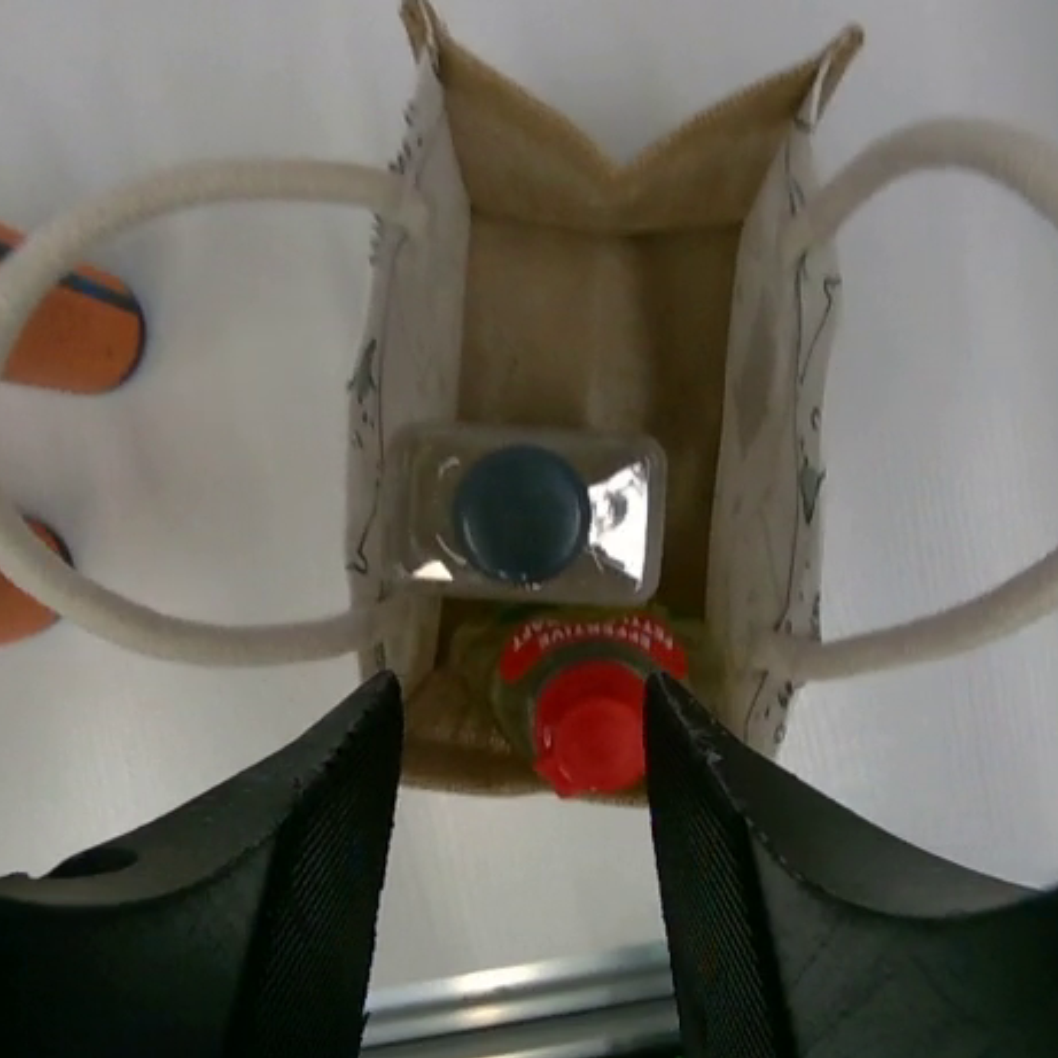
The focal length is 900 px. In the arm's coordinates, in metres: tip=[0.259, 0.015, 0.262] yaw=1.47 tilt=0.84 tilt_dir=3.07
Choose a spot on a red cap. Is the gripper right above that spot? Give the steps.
Red cap: pixel (588, 730)
Spot straight below the gripper: (535, 617)
Error right in the image ≈ 0.014 m
Error up in the image ≈ -0.021 m
Image right, in the arm's axes = (cos(yaw), sin(yaw)) = (cos(1.47), sin(1.47)) = (0.101, 0.995)
Image up, in the arm's axes = (-sin(yaw), cos(yaw)) = (-0.995, 0.101)
Move = error right * image right + error up * image up = 0.014 * (0.101, 0.995) + (-0.021) * (-0.995, 0.101) = (0.022, 0.012) m
Goal = tip + move = (0.259, 0.015) + (0.022, 0.012) = (0.281, 0.027) m
Length of the move = sqrt(0.022^2 + 0.012^2) = 0.025 m
Lined up (within 0.02 m)? 0.025 >= 0.02, so no
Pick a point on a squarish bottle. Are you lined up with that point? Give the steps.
Squarish bottle: pixel (526, 508)
Spot straight below the gripper: (535, 617)
Error right in the image ≈ -0.001 m
Error up in the image ≈ 0.029 m
Image right, in the arm's axes = (cos(yaw), sin(yaw)) = (cos(1.47), sin(1.47)) = (0.101, 0.995)
Image up, in the arm's axes = (-sin(yaw), cos(yaw)) = (-0.995, 0.101)
Move = error right * image right + error up * image up = -0.001 * (0.101, 0.995) + 0.029 * (-0.995, 0.101) = (-0.029, 0.002) m
Goal = tip + move = (0.259, 0.015) + (-0.029, 0.002) = (0.230, 0.017) m
Length of the move = sqrt((-0.029)^2 + 0.002^2) = 0.029 m
Lined up (within 0.02 m)? 0.029 >= 0.02, so no
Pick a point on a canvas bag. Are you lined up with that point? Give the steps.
Canvas bag: pixel (588, 253)
Spot straight below the gripper: (535, 617)
Error right in the image ≈ 0.019 m
Error up in the image ≈ 0.142 m
Image right, in the arm's axes = (cos(yaw), sin(yaw)) = (cos(1.47), sin(1.47)) = (0.101, 0.995)
Image up, in the arm's axes = (-sin(yaw), cos(yaw)) = (-0.995, 0.101)
Move = error right * image right + error up * image up = 0.019 * (0.101, 0.995) + 0.142 * (-0.995, 0.101) = (-0.139, 0.033) m
Goal = tip + move = (0.259, 0.015) + (-0.139, 0.033) = (0.120, 0.048) m
Length of the move = sqrt((-0.139)^2 + 0.033^2) = 0.143 m
Lined up (within 0.02 m)? 0.143 >= 0.02, so no
